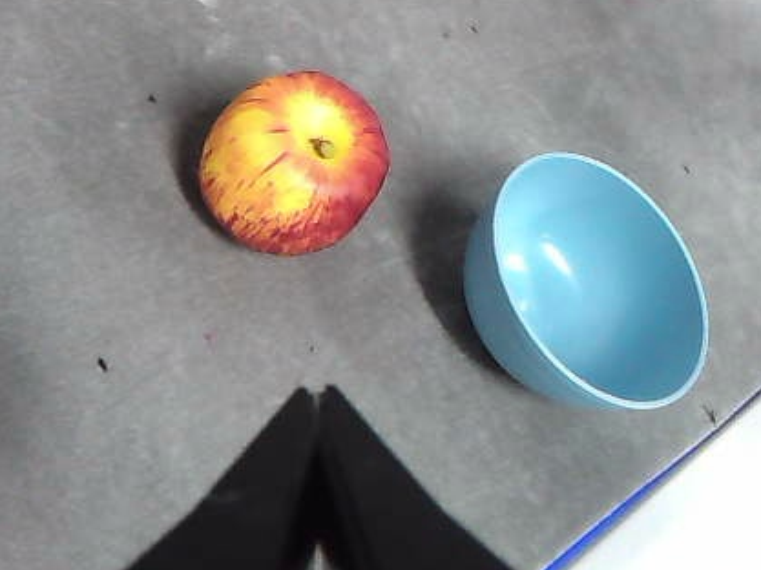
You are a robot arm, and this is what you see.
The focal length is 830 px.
1. Depth reading at the apple, in cm?
Approx. 31.6 centimeters.
2. Tell me if the tool tip is pointed at the apple with no more than 1.4 centimeters of miss. True or false?
False.
